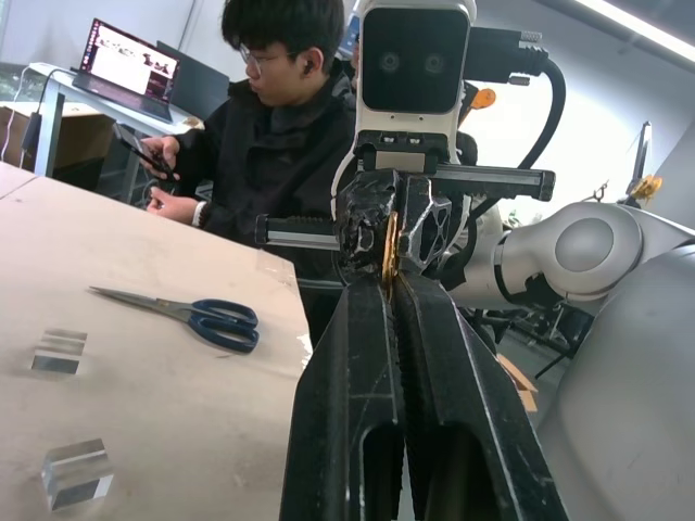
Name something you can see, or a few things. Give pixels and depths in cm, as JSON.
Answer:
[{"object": "person", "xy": [270, 142], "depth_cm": 89.3}, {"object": "coin", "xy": [388, 252], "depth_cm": 9.9}]

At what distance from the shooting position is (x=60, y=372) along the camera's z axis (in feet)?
1.035

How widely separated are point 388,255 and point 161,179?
100.3 centimetres

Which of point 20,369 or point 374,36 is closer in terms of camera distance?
point 374,36

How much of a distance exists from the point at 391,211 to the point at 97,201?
614mm

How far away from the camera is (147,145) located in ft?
3.155

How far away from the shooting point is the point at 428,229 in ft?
0.436

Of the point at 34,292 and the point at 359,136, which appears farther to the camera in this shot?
the point at 34,292

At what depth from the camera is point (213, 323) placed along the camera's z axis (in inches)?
17.43

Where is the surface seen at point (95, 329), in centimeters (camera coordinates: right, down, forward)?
(-22.3, 6.3, 37.3)

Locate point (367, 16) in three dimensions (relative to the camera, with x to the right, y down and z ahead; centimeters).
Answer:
(0.6, -8.7, 15.7)

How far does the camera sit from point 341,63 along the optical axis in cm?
88.1

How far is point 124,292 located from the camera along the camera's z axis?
0.436m

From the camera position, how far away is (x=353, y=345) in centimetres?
6.6

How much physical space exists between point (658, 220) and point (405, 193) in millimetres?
233

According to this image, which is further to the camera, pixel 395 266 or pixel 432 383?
pixel 395 266

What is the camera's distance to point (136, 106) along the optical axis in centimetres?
137.8

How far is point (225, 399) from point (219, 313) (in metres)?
0.110
